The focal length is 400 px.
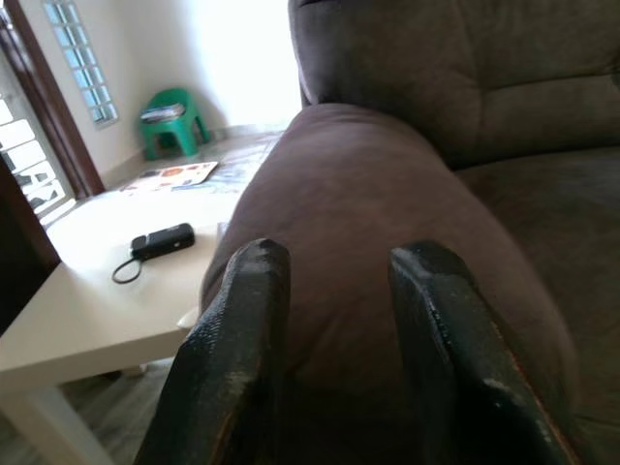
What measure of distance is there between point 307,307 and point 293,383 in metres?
0.049

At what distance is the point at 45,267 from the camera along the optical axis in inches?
33.22

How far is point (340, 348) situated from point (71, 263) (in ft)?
2.646

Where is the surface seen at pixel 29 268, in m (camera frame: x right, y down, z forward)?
(-0.628, 0.081, 0.863)

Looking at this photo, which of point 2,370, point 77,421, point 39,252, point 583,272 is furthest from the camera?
point 39,252

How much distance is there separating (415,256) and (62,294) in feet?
2.707

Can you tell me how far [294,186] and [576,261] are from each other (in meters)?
0.316

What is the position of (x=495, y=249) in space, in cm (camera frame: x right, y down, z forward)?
(14.5, 1.4, 31.1)

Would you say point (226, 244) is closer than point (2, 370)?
Yes

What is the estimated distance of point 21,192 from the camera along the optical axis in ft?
2.618

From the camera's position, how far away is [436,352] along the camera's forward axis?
6.4 cm

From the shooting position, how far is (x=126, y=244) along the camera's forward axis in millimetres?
858

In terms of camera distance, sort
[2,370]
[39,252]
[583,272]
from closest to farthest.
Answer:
[583,272] < [2,370] < [39,252]

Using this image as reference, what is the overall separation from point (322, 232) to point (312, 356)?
85 millimetres

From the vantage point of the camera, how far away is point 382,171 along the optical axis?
1.229 feet

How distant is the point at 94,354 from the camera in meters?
0.577

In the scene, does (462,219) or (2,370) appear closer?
(462,219)

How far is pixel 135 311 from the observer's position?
25.11 inches

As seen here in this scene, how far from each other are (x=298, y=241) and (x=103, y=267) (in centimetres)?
67.3

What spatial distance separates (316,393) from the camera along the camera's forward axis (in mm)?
243

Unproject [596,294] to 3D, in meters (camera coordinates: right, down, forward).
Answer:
(0.274, 0.060, 0.378)

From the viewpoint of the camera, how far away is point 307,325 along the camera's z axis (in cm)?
23.3

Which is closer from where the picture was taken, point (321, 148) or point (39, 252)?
point (321, 148)
